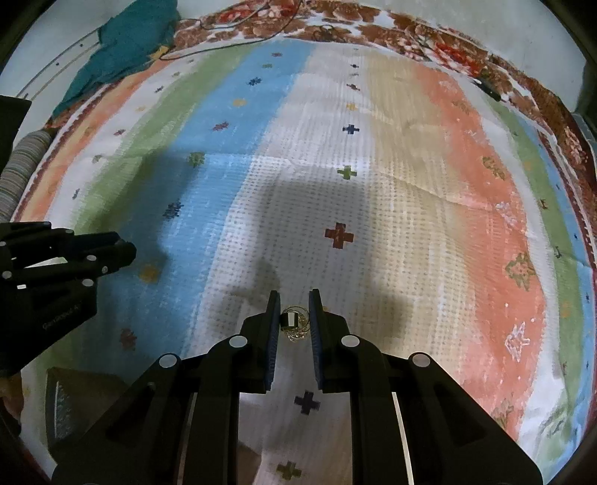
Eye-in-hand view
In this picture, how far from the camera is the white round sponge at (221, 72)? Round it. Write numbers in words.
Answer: no white round sponge in view
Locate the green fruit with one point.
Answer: can't see any green fruit
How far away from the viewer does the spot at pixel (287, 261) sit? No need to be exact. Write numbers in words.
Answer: one hundred fifty-two millimetres
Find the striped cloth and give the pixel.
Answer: (410, 187)
